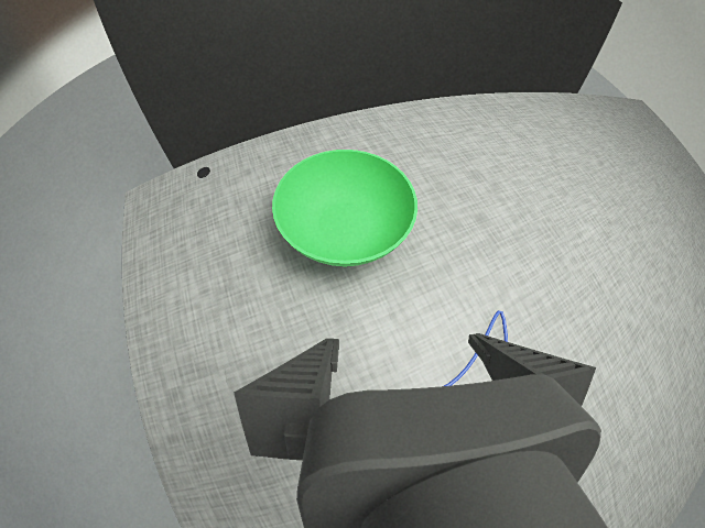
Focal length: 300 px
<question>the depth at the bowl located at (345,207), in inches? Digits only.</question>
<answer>13.2</answer>
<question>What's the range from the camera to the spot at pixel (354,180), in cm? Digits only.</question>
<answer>33.7</answer>
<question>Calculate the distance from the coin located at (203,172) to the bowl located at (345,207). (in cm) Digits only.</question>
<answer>21.2</answer>
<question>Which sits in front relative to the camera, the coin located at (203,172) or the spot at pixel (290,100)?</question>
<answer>coin located at (203,172)</answer>
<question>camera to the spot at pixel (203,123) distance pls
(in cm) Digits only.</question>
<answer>61.3</answer>
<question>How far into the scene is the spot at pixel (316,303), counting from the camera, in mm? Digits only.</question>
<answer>288</answer>
